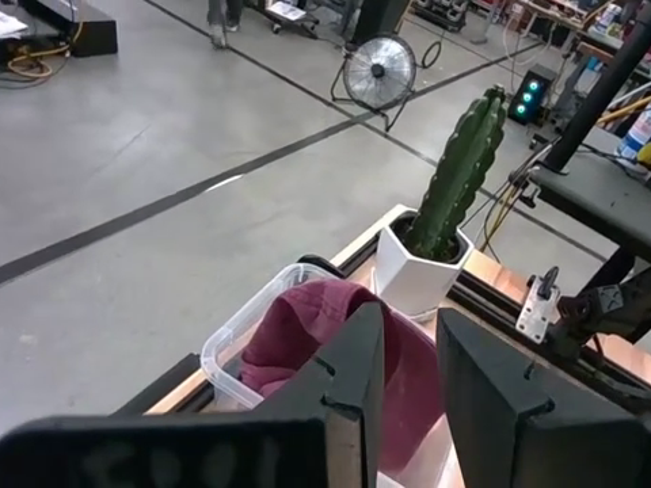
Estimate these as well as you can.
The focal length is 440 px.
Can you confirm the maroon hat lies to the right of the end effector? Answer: no
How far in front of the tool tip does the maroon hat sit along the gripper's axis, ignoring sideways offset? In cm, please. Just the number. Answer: 29.4
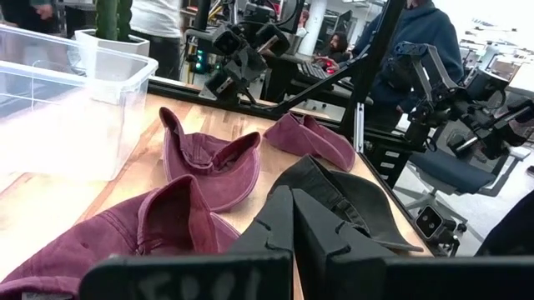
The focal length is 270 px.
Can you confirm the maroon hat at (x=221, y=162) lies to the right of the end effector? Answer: no
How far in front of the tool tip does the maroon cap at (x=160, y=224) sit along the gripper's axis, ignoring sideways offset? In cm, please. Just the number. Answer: 13.8
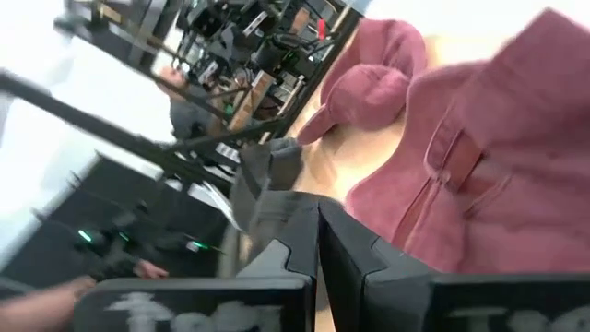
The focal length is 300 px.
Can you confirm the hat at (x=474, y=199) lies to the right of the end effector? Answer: yes
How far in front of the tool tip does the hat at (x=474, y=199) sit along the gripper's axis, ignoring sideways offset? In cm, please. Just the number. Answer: 10.0
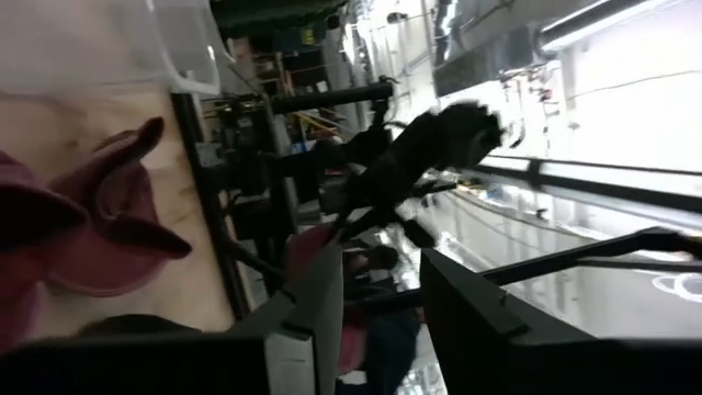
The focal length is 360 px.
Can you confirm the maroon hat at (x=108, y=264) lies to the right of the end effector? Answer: no
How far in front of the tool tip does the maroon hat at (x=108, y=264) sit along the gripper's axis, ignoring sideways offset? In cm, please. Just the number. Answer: 21.3
